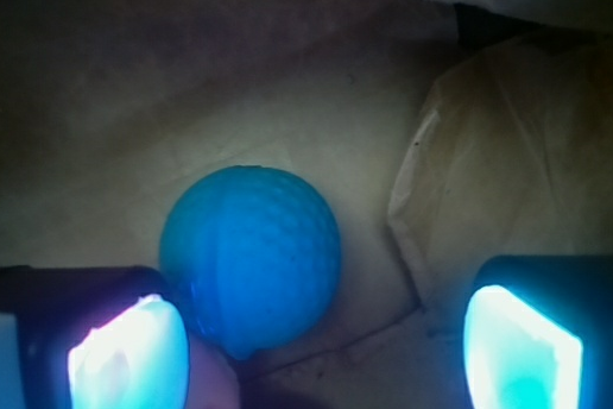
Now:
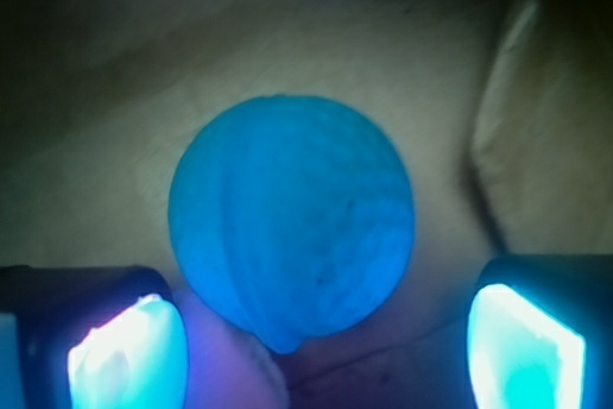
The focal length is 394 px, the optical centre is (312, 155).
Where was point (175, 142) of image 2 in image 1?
[159, 190]
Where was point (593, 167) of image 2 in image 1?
[492, 215]
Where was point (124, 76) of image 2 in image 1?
[117, 137]
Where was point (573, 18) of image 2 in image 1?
[485, 95]
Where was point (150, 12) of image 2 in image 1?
[138, 88]
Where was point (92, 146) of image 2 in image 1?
[91, 192]
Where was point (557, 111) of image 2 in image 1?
[466, 171]
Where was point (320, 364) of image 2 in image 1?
[271, 363]
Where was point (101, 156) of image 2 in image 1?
[99, 200]
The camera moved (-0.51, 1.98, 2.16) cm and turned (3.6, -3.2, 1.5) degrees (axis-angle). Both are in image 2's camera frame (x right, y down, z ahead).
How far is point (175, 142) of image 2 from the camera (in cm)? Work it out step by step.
In image 1: (159, 190)
Lens distortion: small
Corrected for the turn = (159, 190) rotated by (-3.6, 3.2, -1.5) degrees = (184, 218)
Shift in y = 218 - 142 = 76 px
Pixels from centre = 218 - 155 = 63 px
Depth = (focal length * move down - pixels from centre * move ahead) / shift = (394 * 1.98 - 63 * 2.16) / 76 = (780.12 - 136.08) / 76 = 644.04 / 76 = 8.5 cm
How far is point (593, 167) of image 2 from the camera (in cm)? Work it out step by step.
In image 1: (492, 215)
Lens distortion: too large to triangulate
Depth by eye ≈ 8.5 cm
